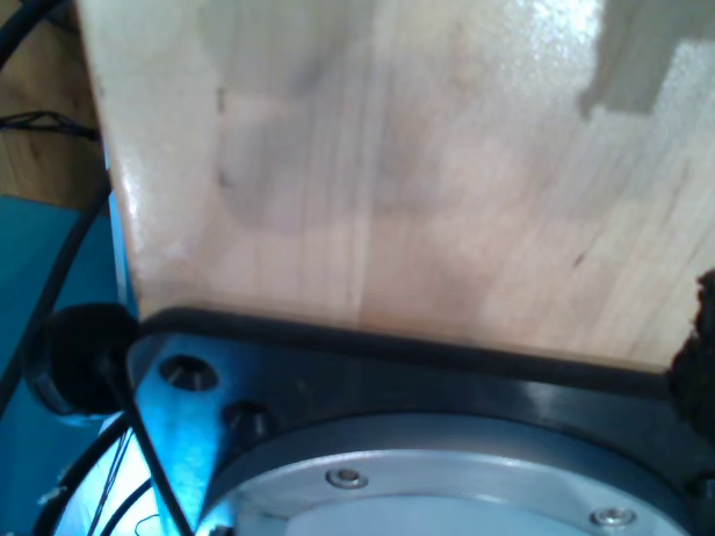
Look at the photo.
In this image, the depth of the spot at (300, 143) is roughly 11.0 cm.
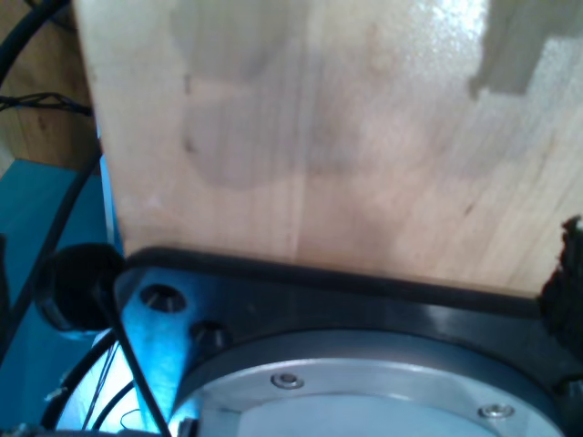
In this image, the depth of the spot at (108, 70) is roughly 10.6 cm.
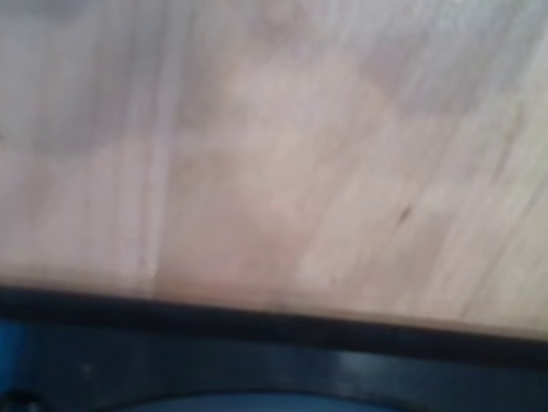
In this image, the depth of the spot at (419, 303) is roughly 14.3 cm.
